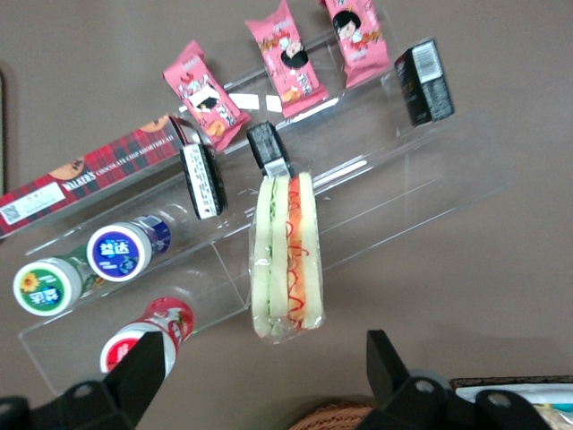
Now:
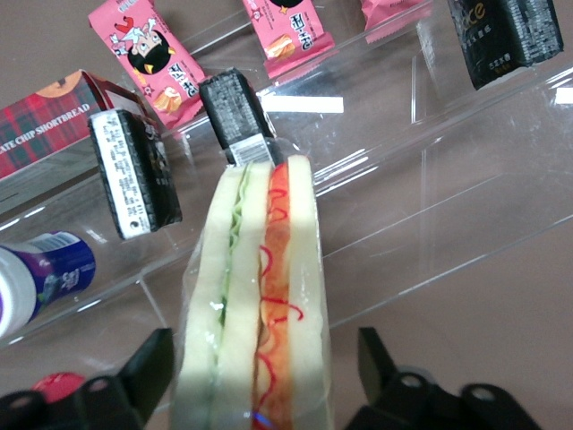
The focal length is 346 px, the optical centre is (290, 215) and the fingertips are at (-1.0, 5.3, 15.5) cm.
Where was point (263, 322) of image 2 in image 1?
[290, 257]
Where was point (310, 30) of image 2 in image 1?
[310, 84]
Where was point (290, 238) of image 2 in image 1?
[302, 218]
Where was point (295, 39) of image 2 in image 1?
[300, 90]
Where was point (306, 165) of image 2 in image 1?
[309, 177]
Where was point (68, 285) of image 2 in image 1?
[159, 248]
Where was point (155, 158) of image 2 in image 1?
[217, 170]
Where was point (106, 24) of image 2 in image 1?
[175, 78]
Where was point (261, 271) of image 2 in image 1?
[288, 234]
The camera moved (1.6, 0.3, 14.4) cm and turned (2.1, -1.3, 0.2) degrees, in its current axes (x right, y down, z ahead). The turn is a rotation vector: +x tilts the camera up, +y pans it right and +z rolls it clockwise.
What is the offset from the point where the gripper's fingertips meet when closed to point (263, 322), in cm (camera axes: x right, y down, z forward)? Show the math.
Match in image 1: (290, 257)
Lens distortion: small
Corrected for the turn = (290, 257) rotated by (-2.1, 1.3, -0.2) degrees = (298, 270)
Parallax in y = 270 − 322 = -52 px
Pixels from centre = 270 − 215 = 55 px
Depth = (focal length × move down − pixels from centre × move ahead) ÷ parallax = (346 × 0.3 − 55 × 14.4) ÷ (-52) = (103.8 − 792) ÷ (-52) = -688.2 ÷ (-52) = 13.2 cm
Right of the camera = (x − centre x) × depth ÷ focal length = (263 − 290) × 13.2 ÷ 346 = -1.0 cm
Down from the camera = (y − centre y) × depth ÷ focal length = (322 − 215) × 13.2 ÷ 346 = 4.1 cm
Offset = (right, down, depth) − fingertips = (-1.0, 4.1, 13.2) − (-1.0, 5.3, 15.5) = (0.0, -1.2, -2.3) cm
If I closed now, would that point be between the fingertips? maybe
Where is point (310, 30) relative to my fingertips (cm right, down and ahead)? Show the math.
Match in image 1: (310, 84)
Lens distortion: small
Corrected for the turn = (310, 84) rotated by (-2.1, 1.3, -0.2) degrees = (317, 98)
Parallax in y = 98 − 30 = 68 px
Pixels from centre = 98 − 215 = -117 px
Depth = (focal length × move down − pixels from centre × move ahead) ÷ parallax = (346 × 0.3 − (-117) × 14.4) ÷ 68 = (103.8 − (-1684.8)) ÷ 68 = 1788.6 ÷ 68 = 26.3 cm
Right of the camera = (x − centre x) × depth ÷ focal length = (310 − 290) × 26.3 ÷ 346 = 1.5 cm
Down from the camera = (y − centre y) × depth ÷ focal length = (30 − 215) × 26.3 ÷ 346 = -14.1 cm
Offset = (right, down, depth) − fingertips = (1.5, -14.1, 26.3) − (-1.0, 5.3, 15.5) = (2.5, -19.4, 10.8) cm
If I closed now, would that point be between the fingertips? no
